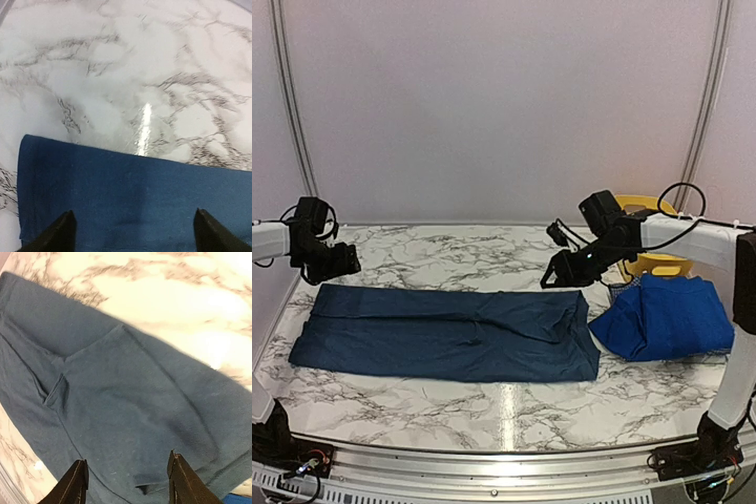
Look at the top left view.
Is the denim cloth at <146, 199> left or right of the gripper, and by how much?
That's 1.2 centimetres right.
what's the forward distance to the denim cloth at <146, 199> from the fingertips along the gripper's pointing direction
6.2 centimetres from the fingertips.
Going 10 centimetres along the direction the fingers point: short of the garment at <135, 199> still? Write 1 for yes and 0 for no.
0
